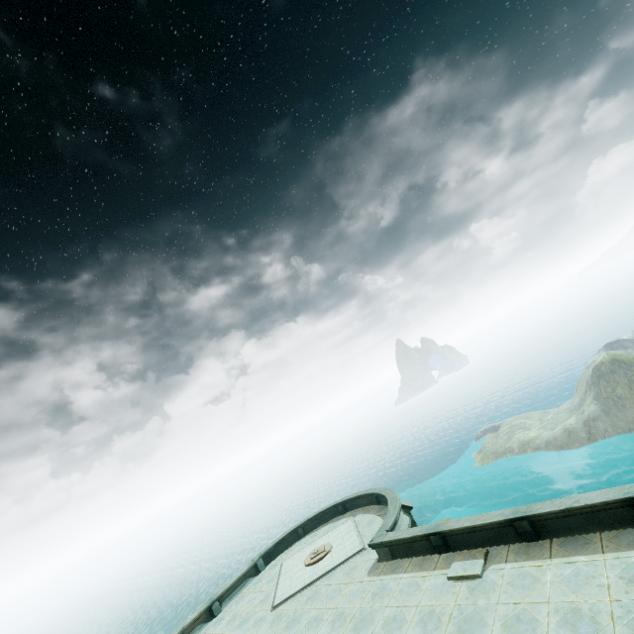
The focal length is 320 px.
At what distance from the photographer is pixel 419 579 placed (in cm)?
1263

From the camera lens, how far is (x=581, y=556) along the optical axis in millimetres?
9617

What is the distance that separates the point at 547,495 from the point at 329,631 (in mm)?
36611

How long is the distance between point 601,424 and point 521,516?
1446 inches

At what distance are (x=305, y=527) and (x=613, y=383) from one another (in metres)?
38.9

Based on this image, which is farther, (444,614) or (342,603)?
(342,603)

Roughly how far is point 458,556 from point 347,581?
19.8 ft

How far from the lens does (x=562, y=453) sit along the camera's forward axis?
3862cm

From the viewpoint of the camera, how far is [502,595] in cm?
980

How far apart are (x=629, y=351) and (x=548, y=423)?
17.3 m

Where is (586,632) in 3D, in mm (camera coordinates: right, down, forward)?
(6440, 7527, 7562)

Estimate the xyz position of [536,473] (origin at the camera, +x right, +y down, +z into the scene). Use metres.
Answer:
(27.75, 19.73, 40.09)

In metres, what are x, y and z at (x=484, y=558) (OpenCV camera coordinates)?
(6.15, 8.83, 11.60)

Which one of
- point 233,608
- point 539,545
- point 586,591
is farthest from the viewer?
point 233,608

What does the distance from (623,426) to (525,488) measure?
42.5ft

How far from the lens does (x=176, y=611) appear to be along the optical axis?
260 ft

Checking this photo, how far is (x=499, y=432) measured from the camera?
5116 centimetres

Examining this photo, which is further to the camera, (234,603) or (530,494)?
(530,494)

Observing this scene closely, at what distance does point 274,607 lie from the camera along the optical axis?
16.6m

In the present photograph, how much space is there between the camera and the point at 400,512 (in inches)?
717

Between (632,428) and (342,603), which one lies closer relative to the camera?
(342,603)

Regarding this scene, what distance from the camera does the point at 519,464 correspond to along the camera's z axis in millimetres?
42969

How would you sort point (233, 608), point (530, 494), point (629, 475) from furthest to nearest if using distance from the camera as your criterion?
point (530, 494) > point (629, 475) > point (233, 608)
